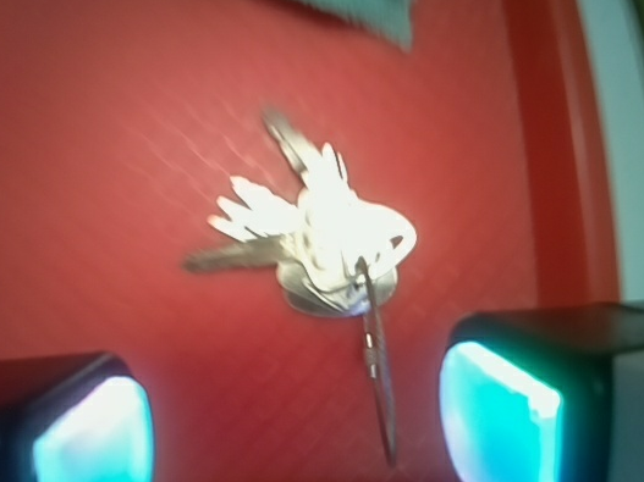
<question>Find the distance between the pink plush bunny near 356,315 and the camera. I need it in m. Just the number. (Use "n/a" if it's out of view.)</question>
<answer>n/a</answer>
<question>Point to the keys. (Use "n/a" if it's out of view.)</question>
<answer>312,236</answer>
